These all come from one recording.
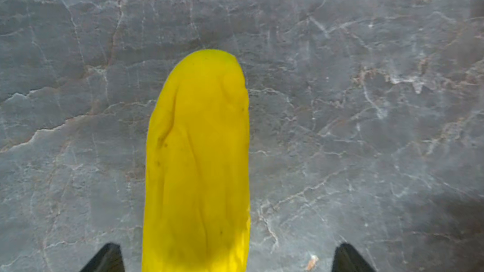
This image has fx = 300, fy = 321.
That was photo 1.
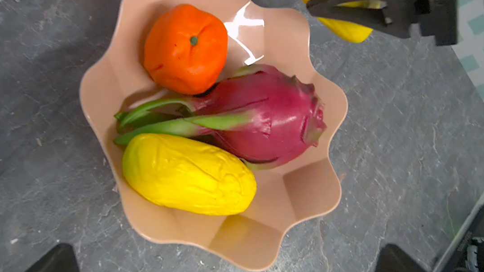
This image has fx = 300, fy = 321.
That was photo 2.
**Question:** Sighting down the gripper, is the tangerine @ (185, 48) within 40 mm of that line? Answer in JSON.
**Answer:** {"value": true}

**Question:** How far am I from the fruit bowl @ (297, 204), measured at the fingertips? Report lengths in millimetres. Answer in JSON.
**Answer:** {"value_mm": 205}

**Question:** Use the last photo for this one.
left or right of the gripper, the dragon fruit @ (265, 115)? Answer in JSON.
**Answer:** {"value": "right"}

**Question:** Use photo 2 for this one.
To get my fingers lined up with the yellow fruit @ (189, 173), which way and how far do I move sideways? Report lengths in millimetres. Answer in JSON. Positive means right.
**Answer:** {"right_mm": -23}

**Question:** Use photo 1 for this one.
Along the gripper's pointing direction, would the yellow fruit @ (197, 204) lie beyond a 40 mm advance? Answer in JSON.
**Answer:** {"value": false}

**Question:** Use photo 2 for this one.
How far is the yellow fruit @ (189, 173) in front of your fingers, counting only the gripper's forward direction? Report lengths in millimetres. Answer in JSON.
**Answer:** {"value_mm": 109}

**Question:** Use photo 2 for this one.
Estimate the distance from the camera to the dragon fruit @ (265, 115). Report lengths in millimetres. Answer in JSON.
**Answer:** {"value_mm": 245}

